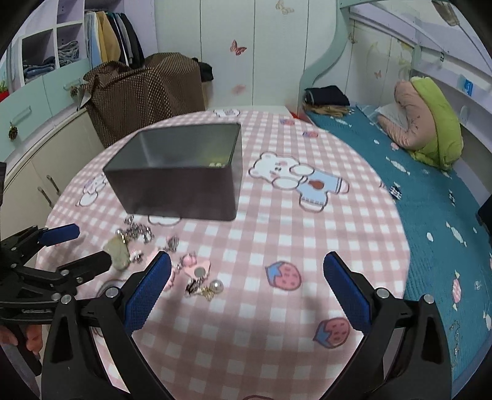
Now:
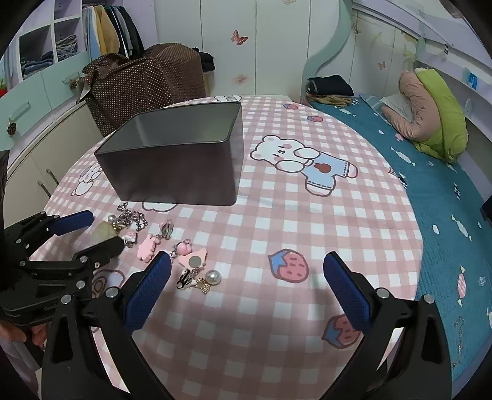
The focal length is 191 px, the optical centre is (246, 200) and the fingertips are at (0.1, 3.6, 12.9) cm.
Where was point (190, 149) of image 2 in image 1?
[193, 170]
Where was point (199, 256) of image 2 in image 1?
[204, 267]
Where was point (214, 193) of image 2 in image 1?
[215, 209]
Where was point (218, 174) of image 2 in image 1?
[219, 193]
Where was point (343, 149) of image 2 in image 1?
[336, 165]
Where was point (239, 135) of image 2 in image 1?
[238, 152]
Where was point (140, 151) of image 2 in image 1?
[145, 170]
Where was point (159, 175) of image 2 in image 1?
[164, 192]
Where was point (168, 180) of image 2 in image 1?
[173, 196]
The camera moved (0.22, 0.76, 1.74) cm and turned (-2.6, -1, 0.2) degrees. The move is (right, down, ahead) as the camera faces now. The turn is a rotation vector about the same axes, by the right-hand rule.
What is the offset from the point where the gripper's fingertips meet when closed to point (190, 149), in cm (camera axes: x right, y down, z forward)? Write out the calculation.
Same point in image 1: (193, 170)
Lens distortion: too large to triangulate
Estimated depth ≈ 13.4 cm
Right of the camera ≈ -4.1 cm
Down from the camera ≈ -3.8 cm
Offset = (right, down, depth) − fingertips = (-4.1, -3.8, 13.4) − (0.1, 3.6, 12.9) = (-4.2, -7.4, 0.5) cm
Between the fingers? no
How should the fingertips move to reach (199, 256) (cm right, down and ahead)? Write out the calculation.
Same point in image 1: (204, 267)
Lens distortion: small
With the camera's turn undone = (204, 267) rotated by (2.6, 1, -0.2) degrees = (208, 257)
Disparity in x = 208 − 199 = 9 px, too small to triangulate
Estimated depth ≈ 14.1 cm
Right of the camera ≈ -3.6 cm
Down from the camera ≈ 4.4 cm
Offset = (right, down, depth) − fingertips = (-3.6, 4.4, 14.1) − (0.1, 3.6, 12.9) = (-3.7, 0.8, 1.2) cm
Between the fingers? maybe
